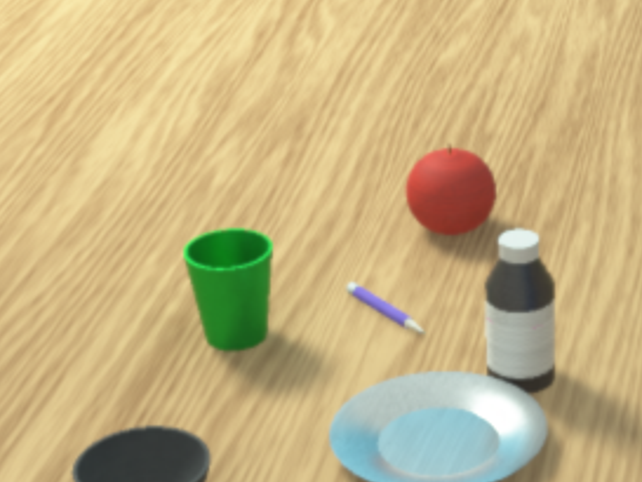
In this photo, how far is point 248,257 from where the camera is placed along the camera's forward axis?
1.521 metres

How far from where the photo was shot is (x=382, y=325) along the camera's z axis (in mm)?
1523

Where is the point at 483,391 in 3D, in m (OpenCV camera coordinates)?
(0.123, 0.114, 1.401)

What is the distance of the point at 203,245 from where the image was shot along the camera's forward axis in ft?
4.961

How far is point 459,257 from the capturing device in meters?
1.619

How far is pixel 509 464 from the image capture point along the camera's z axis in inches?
51.59

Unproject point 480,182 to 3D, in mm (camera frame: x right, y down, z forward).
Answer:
(140, -52, 1621)

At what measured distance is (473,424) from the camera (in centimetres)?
137.5

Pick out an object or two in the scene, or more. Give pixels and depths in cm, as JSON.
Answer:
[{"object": "bowl", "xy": [142, 473], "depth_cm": 134.2}, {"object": "plate", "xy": [438, 431], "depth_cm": 137.0}, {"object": "cup", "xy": [231, 285], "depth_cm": 146.5}]

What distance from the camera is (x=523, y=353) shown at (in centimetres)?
139.7

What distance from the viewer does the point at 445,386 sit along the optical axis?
55.55 inches
